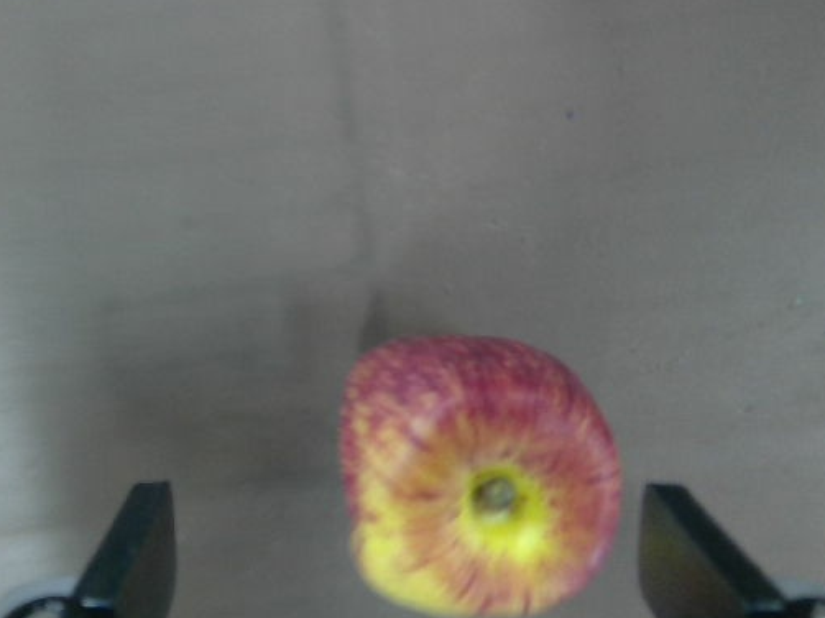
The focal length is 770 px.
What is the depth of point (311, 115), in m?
0.224
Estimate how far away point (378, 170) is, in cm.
22.6
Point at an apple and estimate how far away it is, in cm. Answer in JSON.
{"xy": [482, 480], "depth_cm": 17.0}
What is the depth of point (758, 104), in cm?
22.5
